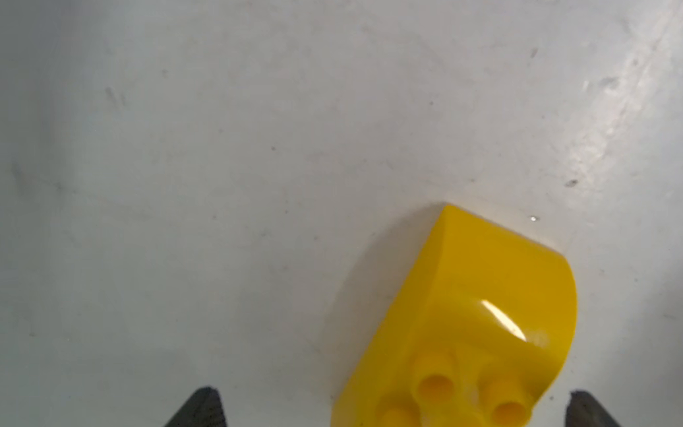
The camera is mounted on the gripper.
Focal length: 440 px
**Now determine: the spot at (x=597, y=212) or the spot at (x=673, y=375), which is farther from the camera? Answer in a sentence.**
Of the spot at (x=597, y=212) and the spot at (x=673, y=375), the one sitting further away is the spot at (x=673, y=375).

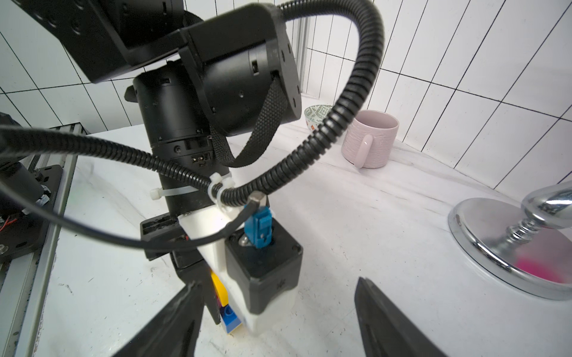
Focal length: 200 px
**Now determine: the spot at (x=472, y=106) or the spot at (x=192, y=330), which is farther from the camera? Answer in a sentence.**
Of the spot at (x=472, y=106) and the spot at (x=192, y=330), the one sitting further away is the spot at (x=472, y=106).

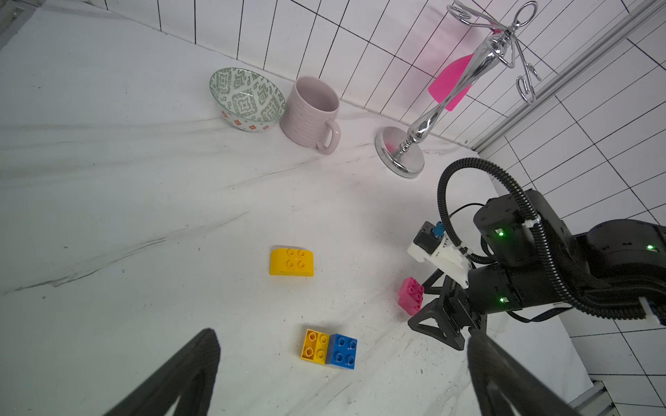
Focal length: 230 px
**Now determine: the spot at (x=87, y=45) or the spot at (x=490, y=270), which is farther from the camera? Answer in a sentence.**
Of the spot at (x=87, y=45) and the spot at (x=490, y=270), the one sitting further away is the spot at (x=87, y=45).

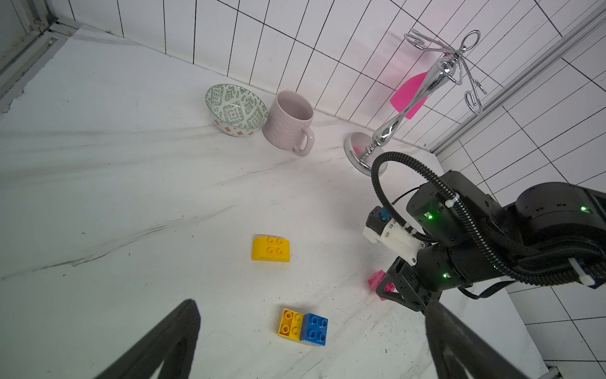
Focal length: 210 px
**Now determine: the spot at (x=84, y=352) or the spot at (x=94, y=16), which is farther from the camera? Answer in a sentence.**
Of the spot at (x=84, y=352) and the spot at (x=94, y=16), the one sitting further away is the spot at (x=94, y=16).

